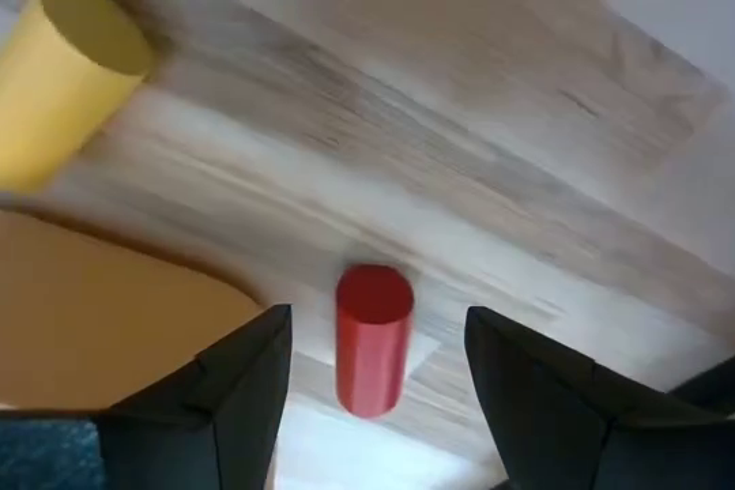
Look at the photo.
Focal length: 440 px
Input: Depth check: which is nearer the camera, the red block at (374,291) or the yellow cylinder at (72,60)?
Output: The yellow cylinder is nearer the lens.
